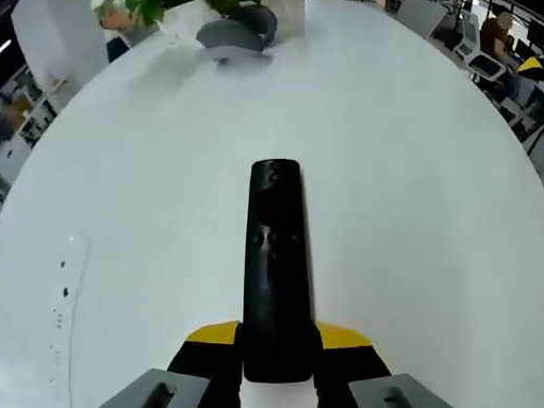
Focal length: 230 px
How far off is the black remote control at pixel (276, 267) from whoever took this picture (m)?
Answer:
0.123
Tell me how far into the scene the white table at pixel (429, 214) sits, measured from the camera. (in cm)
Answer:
15.6
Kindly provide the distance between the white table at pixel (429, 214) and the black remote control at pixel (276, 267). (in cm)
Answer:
13.7
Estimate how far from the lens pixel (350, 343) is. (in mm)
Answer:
78
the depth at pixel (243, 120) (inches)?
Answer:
9.3
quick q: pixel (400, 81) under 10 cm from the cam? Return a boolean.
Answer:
False
